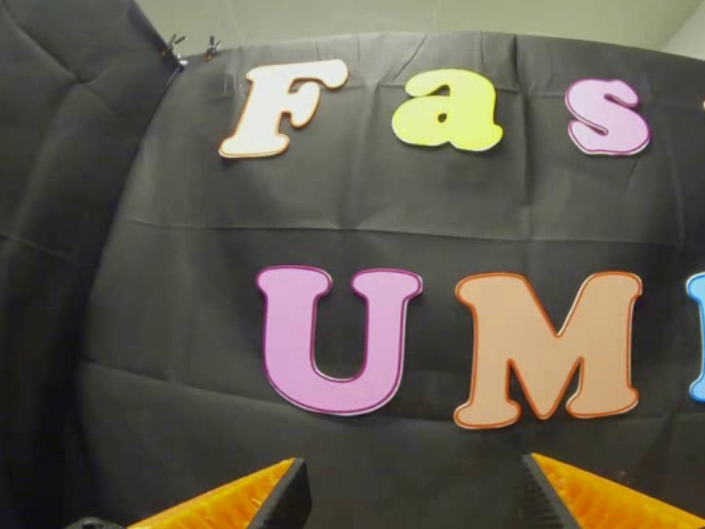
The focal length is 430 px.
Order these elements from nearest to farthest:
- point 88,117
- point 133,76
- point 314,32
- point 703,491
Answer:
point 703,491, point 88,117, point 133,76, point 314,32

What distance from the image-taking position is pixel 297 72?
957mm

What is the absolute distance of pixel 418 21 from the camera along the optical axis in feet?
6.555

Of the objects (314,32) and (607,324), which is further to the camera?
(314,32)

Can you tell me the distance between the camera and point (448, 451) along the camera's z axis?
604 mm

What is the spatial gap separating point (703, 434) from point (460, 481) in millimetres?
443

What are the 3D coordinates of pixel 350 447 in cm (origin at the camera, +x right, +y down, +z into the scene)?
(-1.3, 34.4, 63.9)

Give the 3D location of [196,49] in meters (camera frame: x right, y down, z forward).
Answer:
(-0.528, -0.763, 1.117)

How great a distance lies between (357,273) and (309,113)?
446 millimetres

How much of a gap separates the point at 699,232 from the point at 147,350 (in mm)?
1093

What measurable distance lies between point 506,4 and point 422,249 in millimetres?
1928

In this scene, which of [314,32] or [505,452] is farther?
[314,32]

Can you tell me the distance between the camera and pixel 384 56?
35.65 inches

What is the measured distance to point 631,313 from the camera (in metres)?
0.579

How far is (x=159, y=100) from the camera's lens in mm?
1020

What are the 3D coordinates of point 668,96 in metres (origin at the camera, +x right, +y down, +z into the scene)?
(0.672, -0.425, 0.652)

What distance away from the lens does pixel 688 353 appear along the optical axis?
1.750ft

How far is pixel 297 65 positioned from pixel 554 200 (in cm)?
73.9

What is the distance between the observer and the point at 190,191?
2.965ft

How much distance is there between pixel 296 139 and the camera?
879mm

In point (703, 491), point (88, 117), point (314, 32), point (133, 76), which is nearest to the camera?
point (703, 491)

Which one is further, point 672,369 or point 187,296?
point 187,296

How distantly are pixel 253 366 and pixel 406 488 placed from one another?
35.6cm
